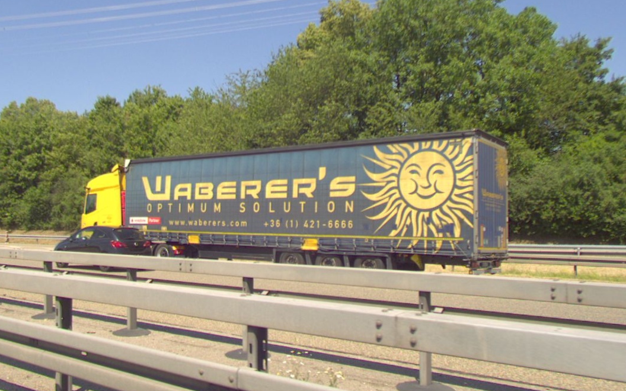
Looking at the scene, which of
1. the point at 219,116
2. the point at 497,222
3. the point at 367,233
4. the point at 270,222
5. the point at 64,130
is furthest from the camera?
the point at 64,130

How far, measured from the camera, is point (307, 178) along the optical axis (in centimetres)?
1806

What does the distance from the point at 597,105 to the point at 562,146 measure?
26.6m

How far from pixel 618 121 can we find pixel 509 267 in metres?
29.2

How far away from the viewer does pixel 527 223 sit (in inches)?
575

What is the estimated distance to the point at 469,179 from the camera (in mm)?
15411

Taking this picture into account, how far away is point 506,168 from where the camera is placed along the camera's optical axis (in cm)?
1497

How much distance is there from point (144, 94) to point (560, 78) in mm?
41599

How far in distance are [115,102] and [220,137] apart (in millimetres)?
21042

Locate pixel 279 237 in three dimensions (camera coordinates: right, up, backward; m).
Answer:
(-1.06, -1.27, -18.20)

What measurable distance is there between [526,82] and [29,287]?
3511 cm

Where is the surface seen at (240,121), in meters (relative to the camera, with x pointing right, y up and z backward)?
(-6.52, 6.38, -52.26)

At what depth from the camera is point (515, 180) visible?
14.8 metres

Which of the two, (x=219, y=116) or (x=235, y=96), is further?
(x=235, y=96)

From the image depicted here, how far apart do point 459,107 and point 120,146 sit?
29922 millimetres

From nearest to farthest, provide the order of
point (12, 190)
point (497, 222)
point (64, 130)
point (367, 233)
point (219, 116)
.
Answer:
1. point (497, 222)
2. point (367, 233)
3. point (219, 116)
4. point (12, 190)
5. point (64, 130)

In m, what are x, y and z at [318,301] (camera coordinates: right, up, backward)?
(0.10, -2.16, -12.49)

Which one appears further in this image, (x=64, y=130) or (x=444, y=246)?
(x=64, y=130)

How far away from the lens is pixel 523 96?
38.9 m

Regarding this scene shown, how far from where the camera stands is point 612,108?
1597 inches

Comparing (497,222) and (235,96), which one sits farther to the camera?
(235,96)

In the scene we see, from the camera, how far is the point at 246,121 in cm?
4387

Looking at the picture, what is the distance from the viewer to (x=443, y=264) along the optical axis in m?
16.1
